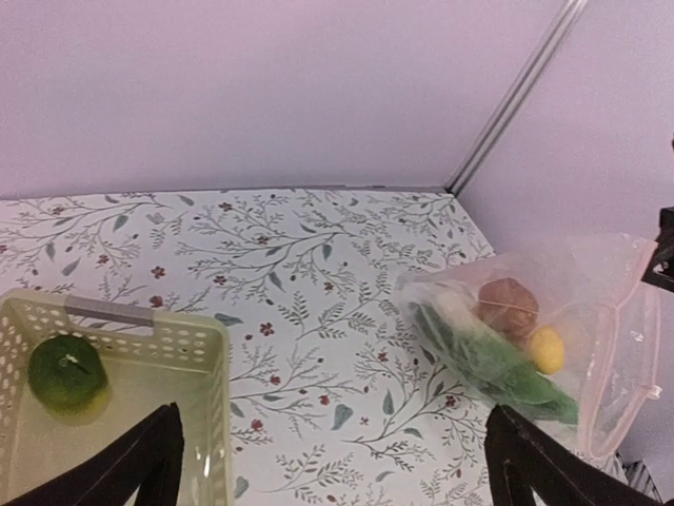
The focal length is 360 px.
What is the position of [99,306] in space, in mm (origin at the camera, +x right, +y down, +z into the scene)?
(-190, 47, 247)

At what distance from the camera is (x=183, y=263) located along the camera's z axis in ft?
1.319

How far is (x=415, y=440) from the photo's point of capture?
35.6cm

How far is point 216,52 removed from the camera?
1.200 ft

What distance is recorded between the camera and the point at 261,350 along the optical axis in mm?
368

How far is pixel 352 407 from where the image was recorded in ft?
1.180

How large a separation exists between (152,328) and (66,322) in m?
0.080

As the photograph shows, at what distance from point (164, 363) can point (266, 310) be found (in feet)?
0.439

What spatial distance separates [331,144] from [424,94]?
184 millimetres

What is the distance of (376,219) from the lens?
592 mm

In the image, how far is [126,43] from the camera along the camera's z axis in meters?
0.305

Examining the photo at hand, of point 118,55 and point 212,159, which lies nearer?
point 118,55

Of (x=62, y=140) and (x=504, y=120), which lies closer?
(x=62, y=140)

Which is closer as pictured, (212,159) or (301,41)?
(301,41)

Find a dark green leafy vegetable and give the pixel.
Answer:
(484, 365)

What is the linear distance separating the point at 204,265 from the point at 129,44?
275 millimetres

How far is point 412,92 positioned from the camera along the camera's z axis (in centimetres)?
54.1

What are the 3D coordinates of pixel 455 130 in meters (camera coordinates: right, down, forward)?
(0.241, -0.234, 0.659)
